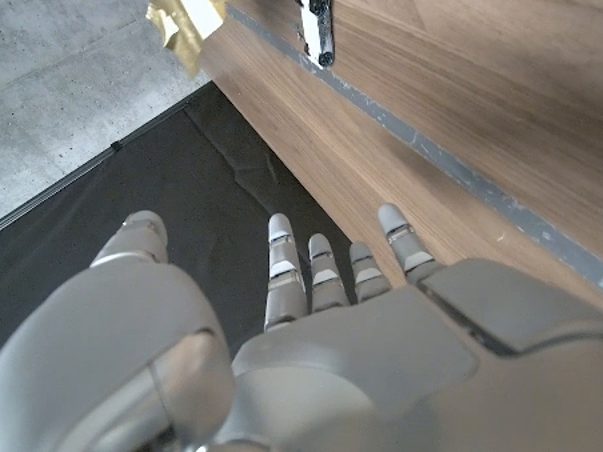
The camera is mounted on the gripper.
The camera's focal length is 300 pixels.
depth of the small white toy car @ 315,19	26.8 centimeters
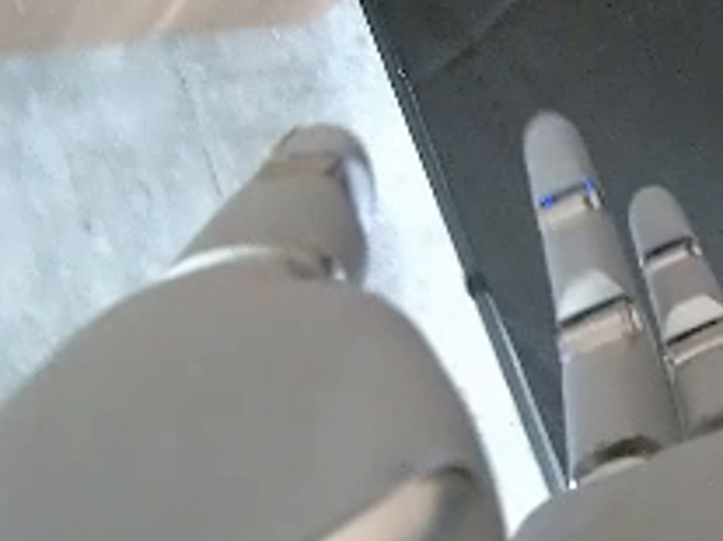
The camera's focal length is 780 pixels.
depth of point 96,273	86.2 centimeters
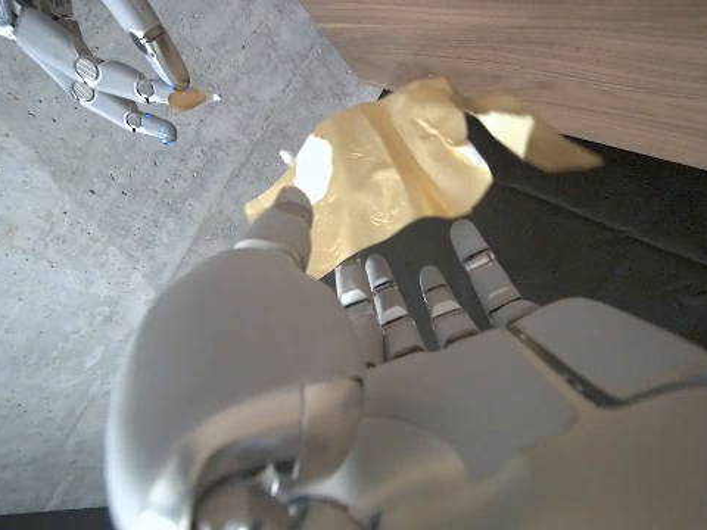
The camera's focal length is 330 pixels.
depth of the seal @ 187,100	24.2 centimeters
